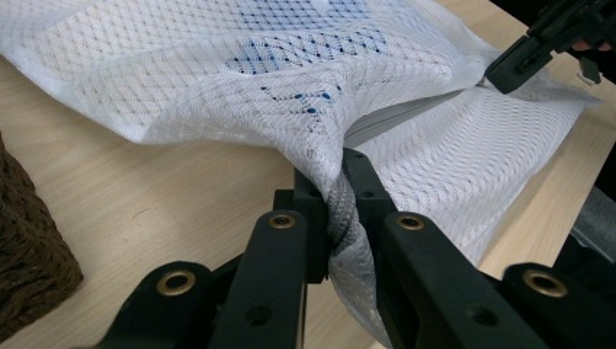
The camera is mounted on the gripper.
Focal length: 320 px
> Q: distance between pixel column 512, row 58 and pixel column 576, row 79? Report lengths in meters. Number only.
0.192
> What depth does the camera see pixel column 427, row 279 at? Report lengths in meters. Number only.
0.058
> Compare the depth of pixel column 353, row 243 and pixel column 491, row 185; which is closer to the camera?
pixel column 353, row 243
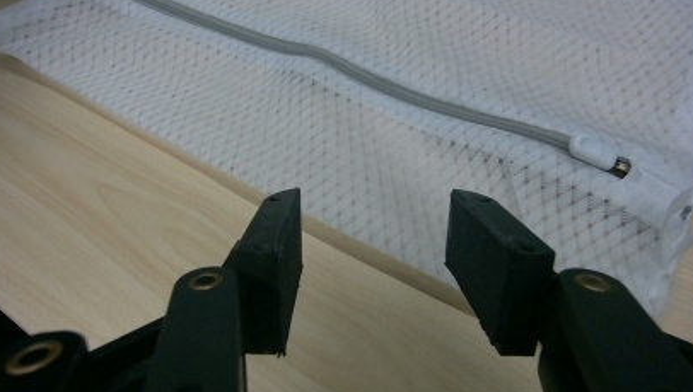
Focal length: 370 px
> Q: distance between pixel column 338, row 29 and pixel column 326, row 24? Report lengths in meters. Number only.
0.009
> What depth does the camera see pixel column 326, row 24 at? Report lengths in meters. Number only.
0.222
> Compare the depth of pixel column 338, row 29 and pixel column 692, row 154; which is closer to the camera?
pixel column 692, row 154
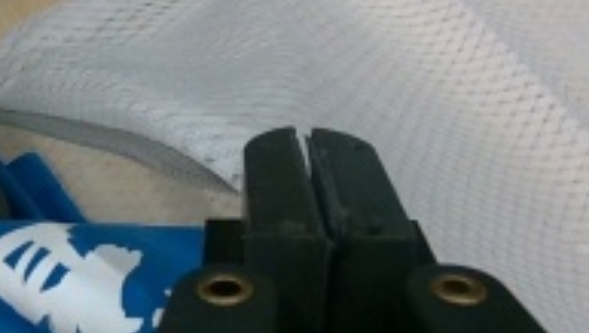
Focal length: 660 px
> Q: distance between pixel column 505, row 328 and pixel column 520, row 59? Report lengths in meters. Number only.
0.248
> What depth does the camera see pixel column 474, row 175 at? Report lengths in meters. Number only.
0.265
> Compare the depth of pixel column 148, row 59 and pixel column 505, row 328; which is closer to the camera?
pixel column 505, row 328
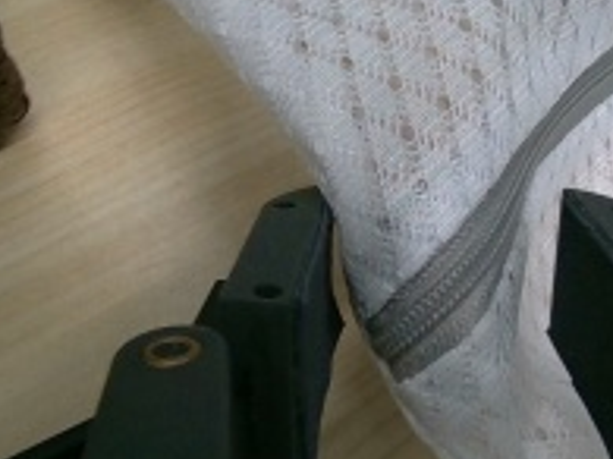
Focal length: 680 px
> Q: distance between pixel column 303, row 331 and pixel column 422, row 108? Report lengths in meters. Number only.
0.036
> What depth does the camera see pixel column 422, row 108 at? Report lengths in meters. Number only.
0.092
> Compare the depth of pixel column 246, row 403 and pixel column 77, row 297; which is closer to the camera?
pixel column 246, row 403
